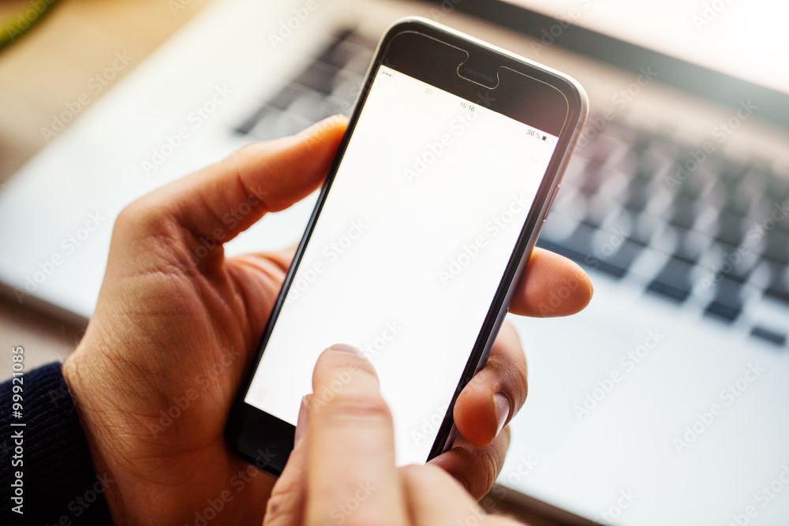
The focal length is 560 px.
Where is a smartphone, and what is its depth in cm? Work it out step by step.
Location: (416, 236)
Edges: (280, 472), (507, 53)
Size in pixels = √((507 − 280)² + (472 − 53)²) = 477 px
Actual size ≈ 13.3 cm
Distance = focal length × actual size ÷ size in pixels = 560 × 13.3 ÷ 477 = 15.6 cm
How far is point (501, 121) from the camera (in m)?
0.156
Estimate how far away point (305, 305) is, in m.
0.162
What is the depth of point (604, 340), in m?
0.182
